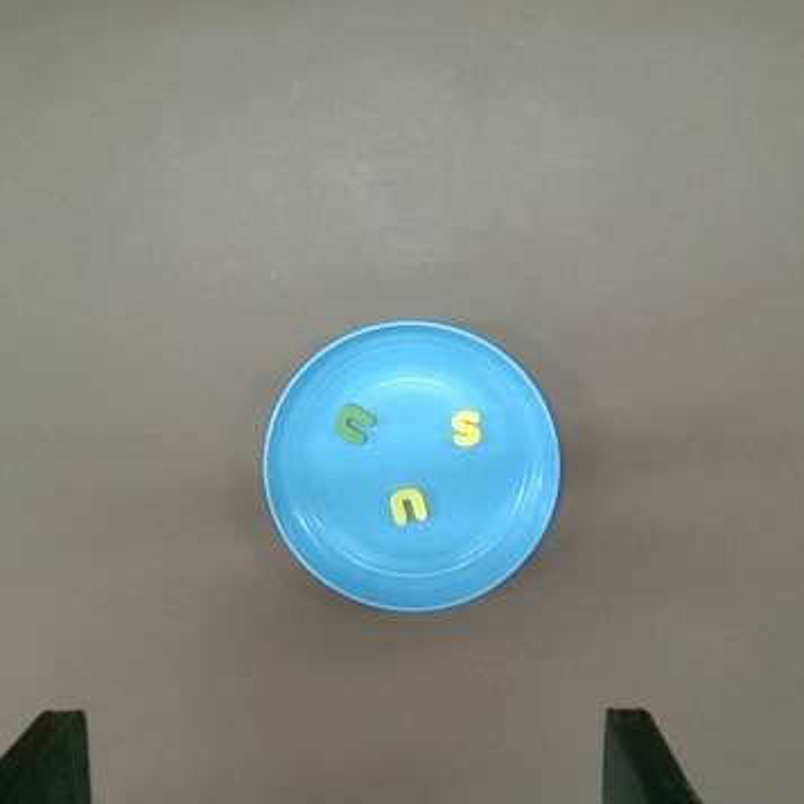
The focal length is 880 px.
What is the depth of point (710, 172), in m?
0.58
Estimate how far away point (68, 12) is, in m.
0.58
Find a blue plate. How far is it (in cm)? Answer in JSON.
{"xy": [409, 461], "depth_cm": 60.1}
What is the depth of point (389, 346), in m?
0.59
